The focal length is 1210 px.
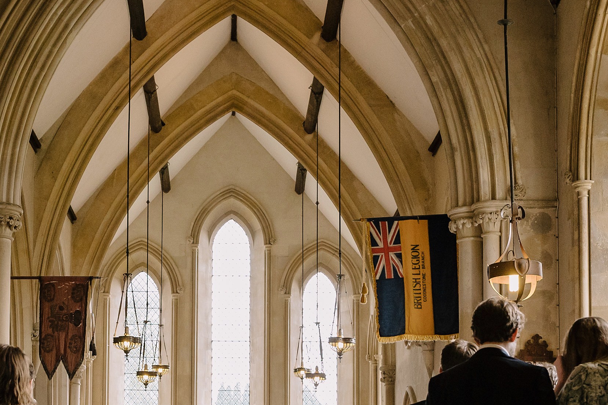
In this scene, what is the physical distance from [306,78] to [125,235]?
5910 millimetres

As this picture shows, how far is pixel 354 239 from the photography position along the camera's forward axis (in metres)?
18.3

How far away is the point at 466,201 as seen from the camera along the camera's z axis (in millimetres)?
10503

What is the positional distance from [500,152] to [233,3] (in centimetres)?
473

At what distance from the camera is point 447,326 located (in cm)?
1052

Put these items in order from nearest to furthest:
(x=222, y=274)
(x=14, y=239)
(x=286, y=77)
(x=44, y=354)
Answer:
(x=44, y=354)
(x=14, y=239)
(x=286, y=77)
(x=222, y=274)

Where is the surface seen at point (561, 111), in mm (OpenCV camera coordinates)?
(2126, -750, 10296)

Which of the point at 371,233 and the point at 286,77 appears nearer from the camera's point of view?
the point at 371,233

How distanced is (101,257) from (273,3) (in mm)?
5733

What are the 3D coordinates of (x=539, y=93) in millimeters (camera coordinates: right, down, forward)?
(2000, -917, 10566)

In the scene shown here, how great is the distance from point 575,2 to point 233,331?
12.3 metres

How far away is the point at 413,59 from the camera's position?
10786 millimetres

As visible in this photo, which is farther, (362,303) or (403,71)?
(362,303)

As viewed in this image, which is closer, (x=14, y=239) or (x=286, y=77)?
(x=14, y=239)

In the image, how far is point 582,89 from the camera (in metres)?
9.77

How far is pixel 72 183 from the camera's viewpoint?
14.7 meters

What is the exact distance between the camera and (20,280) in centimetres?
1544

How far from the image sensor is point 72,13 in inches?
420

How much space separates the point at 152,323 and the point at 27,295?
563cm

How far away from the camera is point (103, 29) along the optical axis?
13.1 m

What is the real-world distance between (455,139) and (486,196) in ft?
2.00

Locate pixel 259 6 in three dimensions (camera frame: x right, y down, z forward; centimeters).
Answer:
(-52, -223, 1404)

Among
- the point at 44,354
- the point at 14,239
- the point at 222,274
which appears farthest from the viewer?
the point at 222,274
